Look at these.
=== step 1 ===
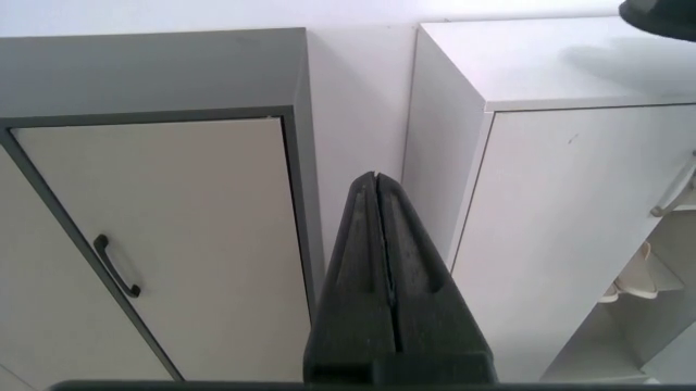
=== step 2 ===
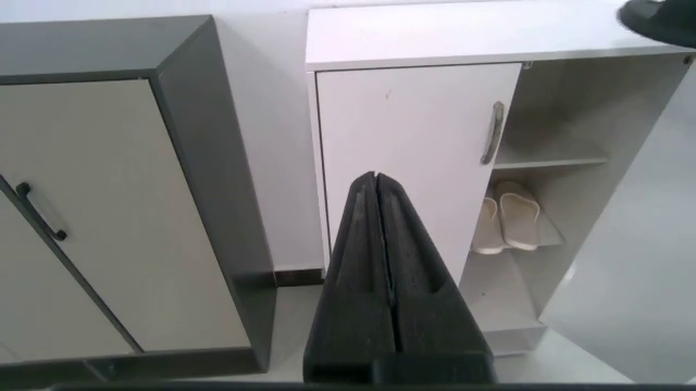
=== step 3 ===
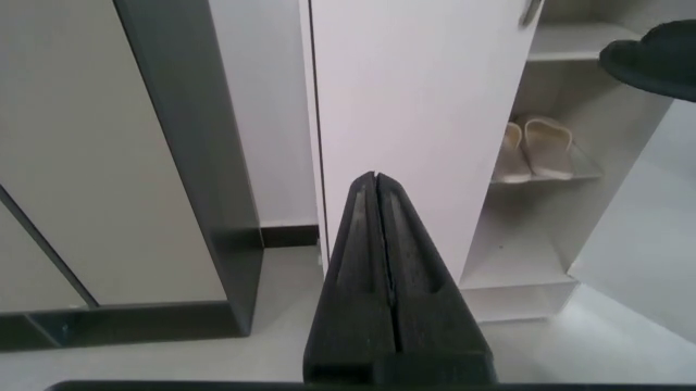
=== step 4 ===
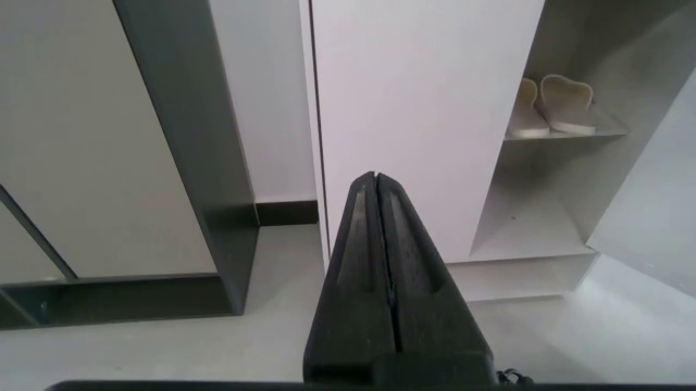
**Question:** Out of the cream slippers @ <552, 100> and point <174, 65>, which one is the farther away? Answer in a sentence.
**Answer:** The cream slippers @ <552, 100> lie farther out.

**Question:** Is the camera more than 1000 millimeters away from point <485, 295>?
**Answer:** No

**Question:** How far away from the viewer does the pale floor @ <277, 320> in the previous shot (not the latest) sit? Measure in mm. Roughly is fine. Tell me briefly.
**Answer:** Looks like 727 millimeters.

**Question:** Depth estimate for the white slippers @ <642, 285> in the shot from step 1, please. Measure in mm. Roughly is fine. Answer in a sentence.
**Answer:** It's roughly 587 millimeters from the lens.

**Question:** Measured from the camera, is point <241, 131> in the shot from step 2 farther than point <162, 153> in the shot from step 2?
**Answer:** Yes

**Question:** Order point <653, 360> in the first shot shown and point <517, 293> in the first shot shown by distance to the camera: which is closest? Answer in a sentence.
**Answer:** It looks like point <517, 293> in the first shot shown is nearer.

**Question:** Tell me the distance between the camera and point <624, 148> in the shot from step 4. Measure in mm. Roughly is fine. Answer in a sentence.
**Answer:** That's 509 millimeters.

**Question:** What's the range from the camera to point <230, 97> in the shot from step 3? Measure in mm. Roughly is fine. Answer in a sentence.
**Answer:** Its depth is about 653 millimeters.

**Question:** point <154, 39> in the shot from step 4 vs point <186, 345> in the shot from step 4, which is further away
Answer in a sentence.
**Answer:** That's point <186, 345> in the shot from step 4.

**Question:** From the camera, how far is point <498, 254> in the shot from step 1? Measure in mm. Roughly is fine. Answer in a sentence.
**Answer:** I'd estimate 428 millimeters.

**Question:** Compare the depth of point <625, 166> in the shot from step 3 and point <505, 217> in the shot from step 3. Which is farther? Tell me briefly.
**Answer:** Point <505, 217> in the shot from step 3, I'd say.

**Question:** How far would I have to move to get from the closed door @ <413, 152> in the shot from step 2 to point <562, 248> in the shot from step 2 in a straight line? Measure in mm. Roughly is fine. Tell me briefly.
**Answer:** Looks like 417 millimeters.

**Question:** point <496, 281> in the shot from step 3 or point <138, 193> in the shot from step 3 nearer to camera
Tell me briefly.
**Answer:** Closer: point <138, 193> in the shot from step 3

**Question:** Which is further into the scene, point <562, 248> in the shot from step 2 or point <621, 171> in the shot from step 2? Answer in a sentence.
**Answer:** That would be point <562, 248> in the shot from step 2.

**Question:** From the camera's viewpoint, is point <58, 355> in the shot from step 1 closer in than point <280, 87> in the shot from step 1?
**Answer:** No

